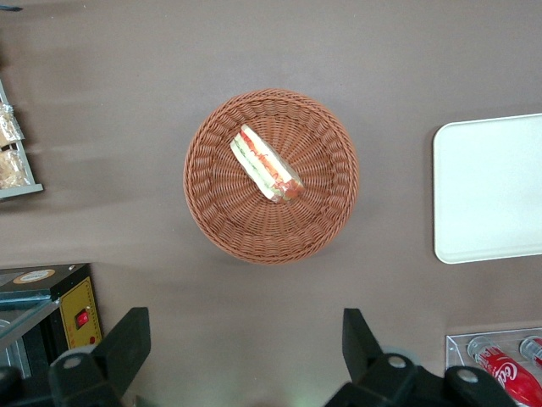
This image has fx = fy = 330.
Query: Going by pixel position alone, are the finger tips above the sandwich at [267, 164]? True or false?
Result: false
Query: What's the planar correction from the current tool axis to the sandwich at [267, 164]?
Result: right: 5 mm, up: 62 mm
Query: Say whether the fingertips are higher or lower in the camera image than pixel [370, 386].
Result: higher
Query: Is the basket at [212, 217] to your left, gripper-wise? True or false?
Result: true
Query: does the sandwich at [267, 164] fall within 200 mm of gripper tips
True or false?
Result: false
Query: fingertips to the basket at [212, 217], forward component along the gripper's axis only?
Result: 420 mm
